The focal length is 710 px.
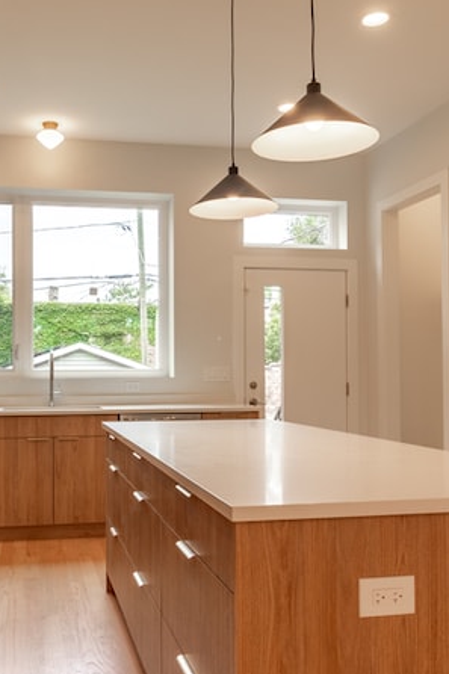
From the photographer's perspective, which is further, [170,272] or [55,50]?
[170,272]

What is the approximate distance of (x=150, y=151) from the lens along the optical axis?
18.2ft

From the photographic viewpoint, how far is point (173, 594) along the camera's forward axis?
1.97 meters

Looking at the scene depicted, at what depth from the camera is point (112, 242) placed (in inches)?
222

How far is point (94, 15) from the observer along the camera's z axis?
3.53 metres

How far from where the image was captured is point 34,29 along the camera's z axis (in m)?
3.61

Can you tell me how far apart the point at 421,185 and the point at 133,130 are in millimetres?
2105

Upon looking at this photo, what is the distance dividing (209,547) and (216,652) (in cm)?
21

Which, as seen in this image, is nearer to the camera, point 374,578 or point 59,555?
point 374,578

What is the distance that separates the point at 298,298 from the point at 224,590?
4.49m

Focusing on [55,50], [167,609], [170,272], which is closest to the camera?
[167,609]

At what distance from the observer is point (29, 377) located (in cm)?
531

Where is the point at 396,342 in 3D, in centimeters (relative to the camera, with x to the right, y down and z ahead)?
(135, 5, 583)

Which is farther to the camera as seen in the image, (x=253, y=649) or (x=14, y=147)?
(x=14, y=147)

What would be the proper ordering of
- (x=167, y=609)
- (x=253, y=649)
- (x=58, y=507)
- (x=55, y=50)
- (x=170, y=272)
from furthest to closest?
(x=170, y=272)
(x=58, y=507)
(x=55, y=50)
(x=167, y=609)
(x=253, y=649)

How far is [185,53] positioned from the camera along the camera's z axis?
4.00m

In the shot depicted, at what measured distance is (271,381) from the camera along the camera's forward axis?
18.8ft

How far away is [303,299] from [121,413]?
1.86 m

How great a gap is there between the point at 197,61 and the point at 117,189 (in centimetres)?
157

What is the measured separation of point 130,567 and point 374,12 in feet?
9.52

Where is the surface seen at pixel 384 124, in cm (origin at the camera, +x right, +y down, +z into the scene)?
(114, -154, 531)

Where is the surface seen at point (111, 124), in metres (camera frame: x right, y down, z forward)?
(-0.84, -1.54, 5.09)

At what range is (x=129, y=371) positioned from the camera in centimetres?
555
